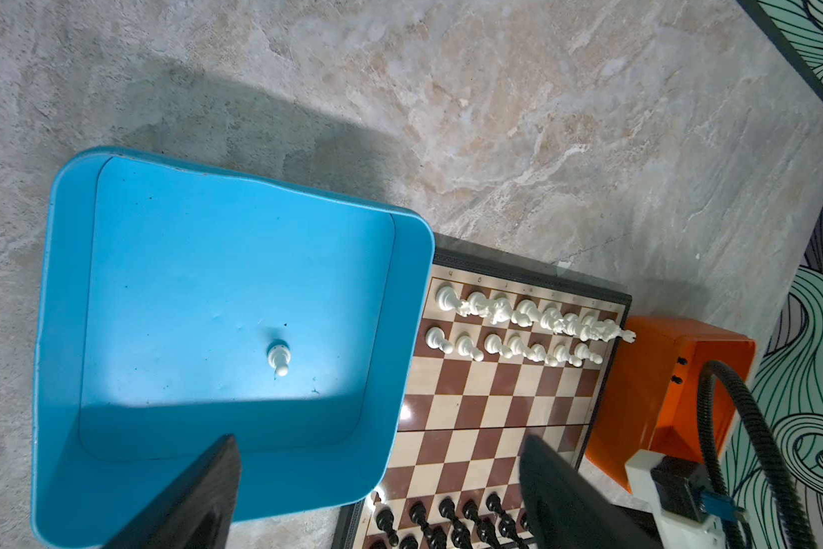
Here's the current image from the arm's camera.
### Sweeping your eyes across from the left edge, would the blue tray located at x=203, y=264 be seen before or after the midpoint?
Before

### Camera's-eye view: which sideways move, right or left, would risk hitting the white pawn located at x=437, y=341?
Right

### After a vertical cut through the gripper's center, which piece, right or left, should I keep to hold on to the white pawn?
Right

